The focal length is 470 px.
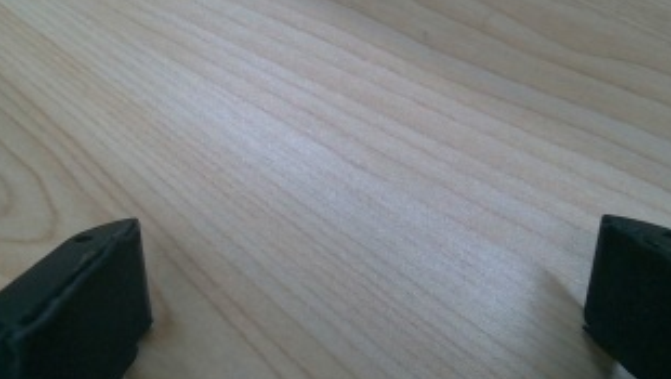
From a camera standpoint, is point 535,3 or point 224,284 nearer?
point 224,284

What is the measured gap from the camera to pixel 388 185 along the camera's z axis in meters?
0.11

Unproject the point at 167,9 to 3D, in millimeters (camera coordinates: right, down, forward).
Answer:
(-50, -53, 139)

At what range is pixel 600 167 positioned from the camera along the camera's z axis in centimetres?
11.4

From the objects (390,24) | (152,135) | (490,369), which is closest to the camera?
(490,369)

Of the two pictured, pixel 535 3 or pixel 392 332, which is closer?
pixel 392 332

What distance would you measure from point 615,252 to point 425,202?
1.62 inches

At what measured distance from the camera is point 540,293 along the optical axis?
0.324ft

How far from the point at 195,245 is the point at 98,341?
38 mm

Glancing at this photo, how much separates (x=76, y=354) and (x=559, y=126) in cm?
11.4

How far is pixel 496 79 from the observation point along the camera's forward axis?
12.7cm

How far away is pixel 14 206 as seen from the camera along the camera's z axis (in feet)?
0.35

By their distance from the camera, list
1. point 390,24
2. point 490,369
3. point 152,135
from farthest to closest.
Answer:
1. point 390,24
2. point 152,135
3. point 490,369

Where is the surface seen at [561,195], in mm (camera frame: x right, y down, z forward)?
(52, 2, 110)

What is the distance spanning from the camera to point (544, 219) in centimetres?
10.7

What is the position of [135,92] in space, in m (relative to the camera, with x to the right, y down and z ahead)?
(-0.053, -0.026, 0.123)

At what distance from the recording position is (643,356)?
2.88 inches

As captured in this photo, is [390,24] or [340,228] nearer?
[340,228]

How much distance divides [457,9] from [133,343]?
12.3 centimetres

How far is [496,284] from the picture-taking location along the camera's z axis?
99 mm

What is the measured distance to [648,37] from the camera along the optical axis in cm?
13.6

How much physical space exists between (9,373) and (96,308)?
15mm

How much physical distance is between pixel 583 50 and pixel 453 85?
0.04 metres
